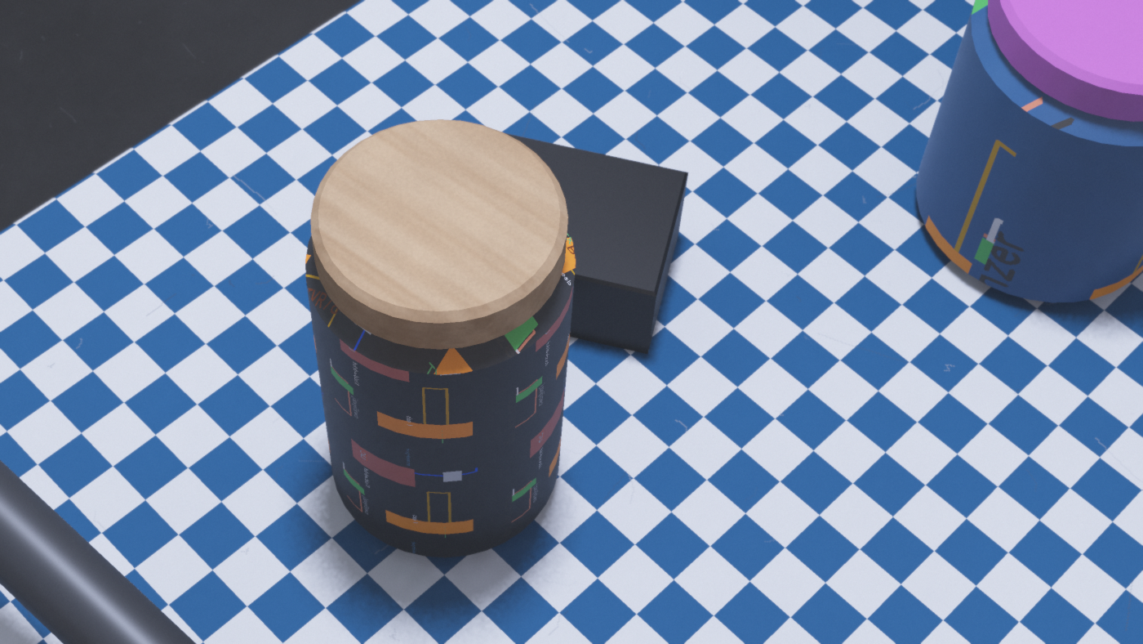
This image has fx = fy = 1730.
Input: Distance of the jar at (442, 333) from the lens?
[1] 41 centimetres
[2] 27 centimetres
Output: 1
Input: Compute the depth of the spot at (406, 243) in camera coordinates.
[1] 21 centimetres
[2] 41 centimetres
Output: 2
Input: Seen from the camera, which is farther off, the spot at (495, 494) or the spot at (60, 310)?
[1] the spot at (60, 310)
[2] the spot at (495, 494)
Output: 1
Input: Between the jar at (442, 333) and the spot at (552, 579), what's the distance?
[1] 21 centimetres
[2] 12 centimetres
Output: 2
Input: I need to know which is nearer the camera, the spot at (552, 579) or the spot at (96, 605).
[1] the spot at (96, 605)
[2] the spot at (552, 579)
Output: 1
Input: Give me the range from the camera to the spot at (1012, 185).
[1] 52 centimetres
[2] 88 centimetres
[3] 18 centimetres
[4] 31 centimetres
Output: 1
